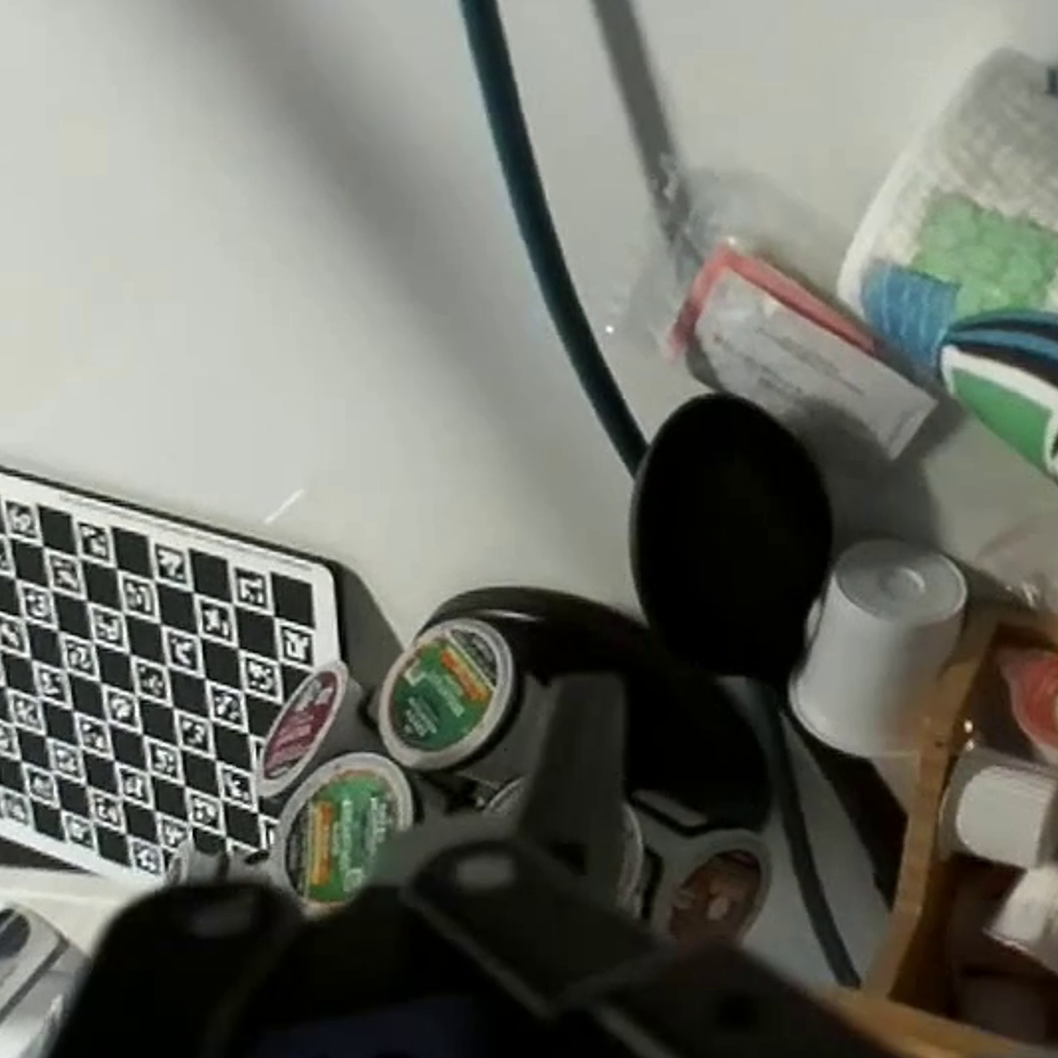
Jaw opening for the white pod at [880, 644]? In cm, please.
3.7 cm
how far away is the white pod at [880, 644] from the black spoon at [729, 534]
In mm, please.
50 mm
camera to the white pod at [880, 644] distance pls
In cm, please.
39.0 cm
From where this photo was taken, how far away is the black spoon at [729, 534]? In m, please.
0.393 m
